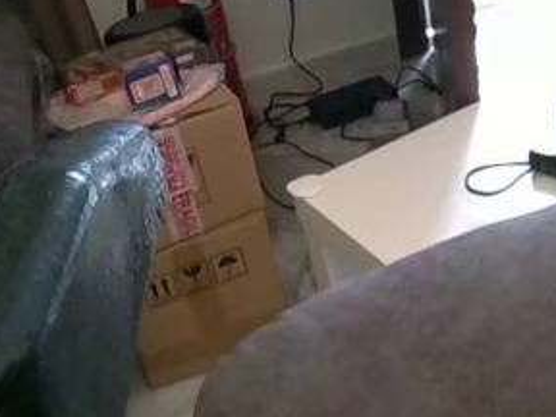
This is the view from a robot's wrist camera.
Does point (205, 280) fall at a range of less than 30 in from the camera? No
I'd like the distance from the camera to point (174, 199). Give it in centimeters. 107.6
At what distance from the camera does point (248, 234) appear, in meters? 1.130
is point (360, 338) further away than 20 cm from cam Yes
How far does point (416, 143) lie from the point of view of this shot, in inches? 39.1
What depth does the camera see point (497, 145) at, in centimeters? 94.3
